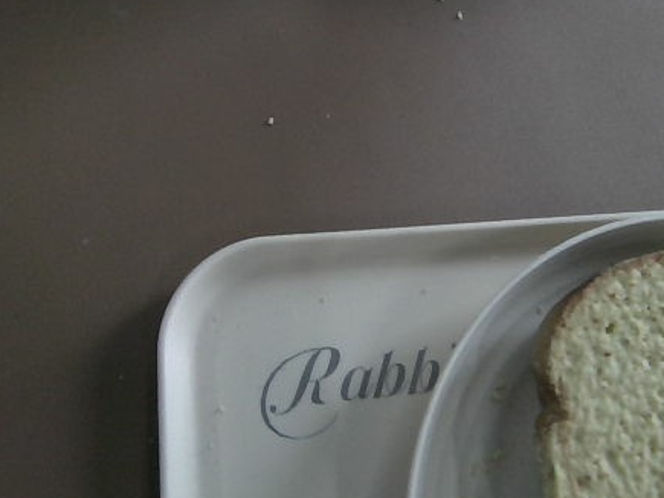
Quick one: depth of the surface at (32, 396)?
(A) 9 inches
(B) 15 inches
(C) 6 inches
A
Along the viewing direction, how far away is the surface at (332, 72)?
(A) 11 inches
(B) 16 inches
A
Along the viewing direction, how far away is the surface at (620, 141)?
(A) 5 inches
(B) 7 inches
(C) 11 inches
C
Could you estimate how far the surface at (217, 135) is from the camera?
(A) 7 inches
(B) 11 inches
B
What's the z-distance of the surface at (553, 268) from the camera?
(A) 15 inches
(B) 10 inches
B
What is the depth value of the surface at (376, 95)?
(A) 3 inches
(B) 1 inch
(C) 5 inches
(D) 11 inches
D
